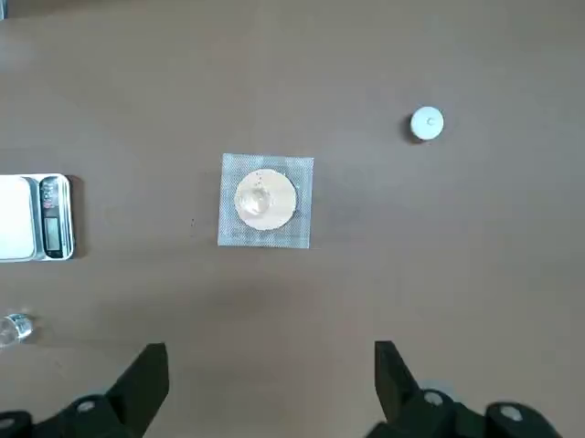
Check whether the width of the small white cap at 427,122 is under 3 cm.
No
